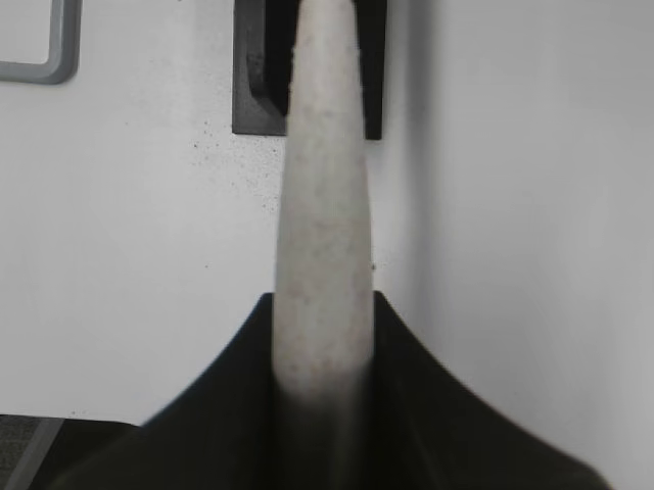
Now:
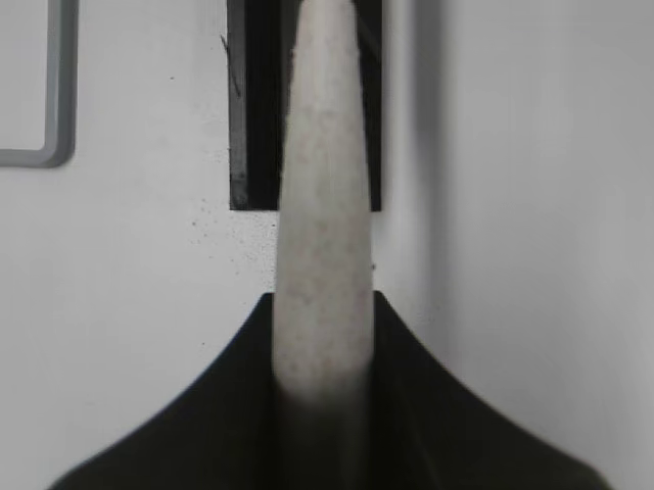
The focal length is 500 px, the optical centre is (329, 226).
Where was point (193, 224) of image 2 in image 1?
[195, 146]
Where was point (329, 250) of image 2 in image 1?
moved
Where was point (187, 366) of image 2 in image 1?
[186, 287]
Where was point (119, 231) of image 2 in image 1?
[120, 151]
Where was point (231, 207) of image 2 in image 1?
[233, 131]
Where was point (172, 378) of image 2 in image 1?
[170, 297]
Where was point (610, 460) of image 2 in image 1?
[588, 385]
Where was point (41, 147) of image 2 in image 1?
[44, 61]
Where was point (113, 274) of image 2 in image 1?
[114, 193]
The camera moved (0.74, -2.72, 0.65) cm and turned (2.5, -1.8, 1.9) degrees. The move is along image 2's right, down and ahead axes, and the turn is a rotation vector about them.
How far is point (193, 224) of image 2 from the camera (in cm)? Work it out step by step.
In image 1: (195, 146)
Lens distortion: small
Corrected for the turn = (195, 146) rotated by (-2.5, 1.8, -1.9) degrees = (210, 173)
Parallax in y = 173 - 224 = -51 px
Pixels from centre = 173 - 226 = -53 px
Depth = (focal length × move down - pixels from centre × move ahead) / parallax = (500 × (-2.72) - (-53) × 0.65) / (-51) = (-1360 - (-34.45)) / (-51) = -1325.55 / (-51) = 26.0 cm
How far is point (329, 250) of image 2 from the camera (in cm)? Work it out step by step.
In image 1: it moved, so can't triangulate
Depth by eye ≈ 8.8 cm
